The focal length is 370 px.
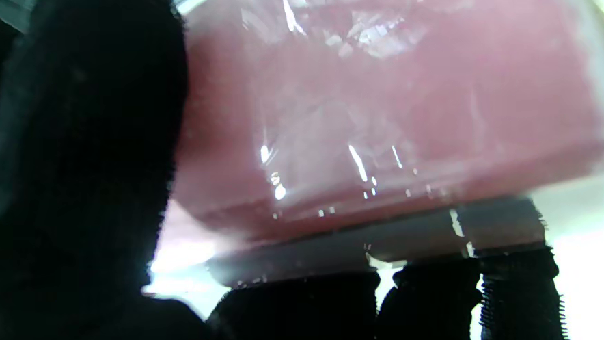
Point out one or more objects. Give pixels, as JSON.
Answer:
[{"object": "bottle", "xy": [392, 90]}]

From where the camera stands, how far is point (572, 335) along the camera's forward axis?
45.2 centimetres

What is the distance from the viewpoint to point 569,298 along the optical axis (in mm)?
464

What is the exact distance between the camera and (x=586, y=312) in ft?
1.48

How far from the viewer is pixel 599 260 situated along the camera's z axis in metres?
0.46

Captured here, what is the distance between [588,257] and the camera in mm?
463
